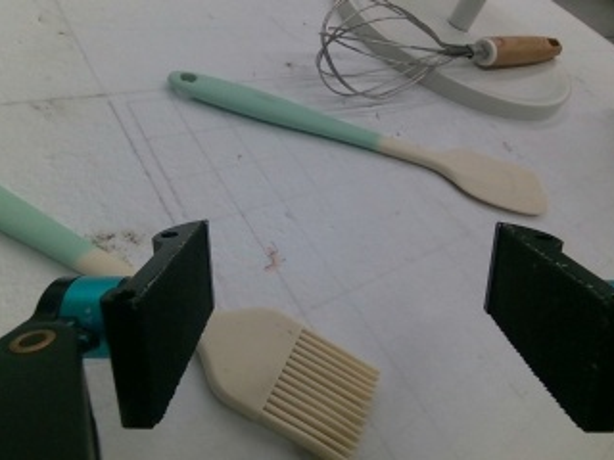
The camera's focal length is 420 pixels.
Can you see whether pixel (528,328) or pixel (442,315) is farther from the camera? Pixel (442,315), it's more distant.
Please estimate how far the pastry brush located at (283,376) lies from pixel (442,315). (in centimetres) About 7 cm.
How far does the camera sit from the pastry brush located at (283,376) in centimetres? Somewhere near 12 cm.
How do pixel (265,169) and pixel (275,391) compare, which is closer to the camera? Pixel (275,391) is in front.
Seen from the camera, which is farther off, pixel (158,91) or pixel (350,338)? That's pixel (158,91).
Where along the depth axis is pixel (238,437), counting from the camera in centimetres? Depth: 12 cm.
